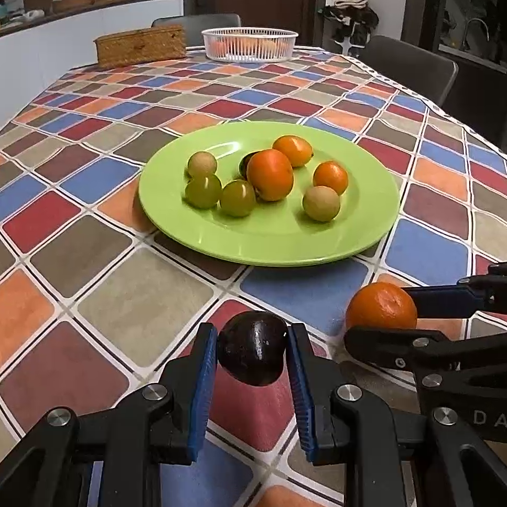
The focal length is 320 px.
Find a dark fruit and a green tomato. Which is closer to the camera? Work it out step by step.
Dark fruit: pixel (253, 340), depth ≈ 11.0 cm
Green tomato: pixel (203, 191), depth ≈ 23.6 cm
Compare the depths: 11.0 < 23.6
Closer: dark fruit
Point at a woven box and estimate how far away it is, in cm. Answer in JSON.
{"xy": [154, 44], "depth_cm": 72.0}
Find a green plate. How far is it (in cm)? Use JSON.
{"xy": [276, 236], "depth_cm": 22.4}
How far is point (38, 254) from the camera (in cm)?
21.6
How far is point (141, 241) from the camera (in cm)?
22.8
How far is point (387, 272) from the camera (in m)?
0.212
